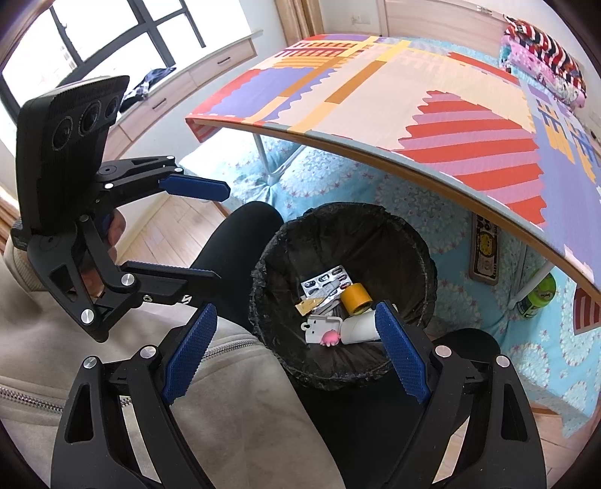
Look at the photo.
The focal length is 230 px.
Out of point 348,344 and point 171,252, which is closer in?
Point 348,344

From this vantage point, how far off is point 368,83? A rough figure will do. Don't use digits.
Twenty-eight centimetres

Depth reading at point 251,53? A rough figure will do. Don't use digits.
One hundred twenty-seven centimetres

Could you estimate how far point 346,346 is from the camera? A rough figure will do. Don't use digits.
Thirty-five centimetres

What's the camera's distance to point 161,91? A rough figure will do. Don't use digits.
One hundred centimetres

